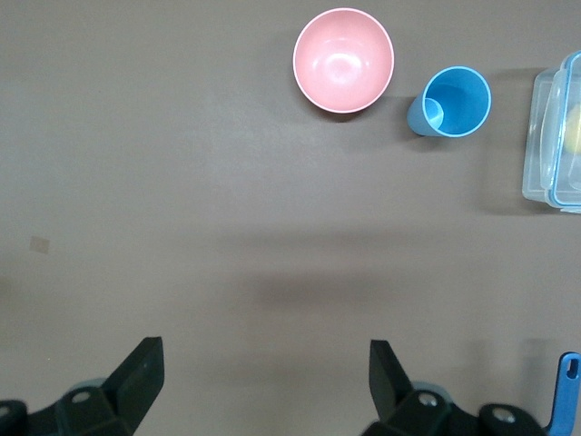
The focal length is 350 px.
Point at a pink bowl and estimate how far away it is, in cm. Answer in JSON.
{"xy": [343, 49], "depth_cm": 49.8}
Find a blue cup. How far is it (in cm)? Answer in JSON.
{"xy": [452, 106], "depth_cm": 49.4}
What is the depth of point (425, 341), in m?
0.566
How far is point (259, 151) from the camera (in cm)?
53.5
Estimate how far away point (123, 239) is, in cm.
55.3
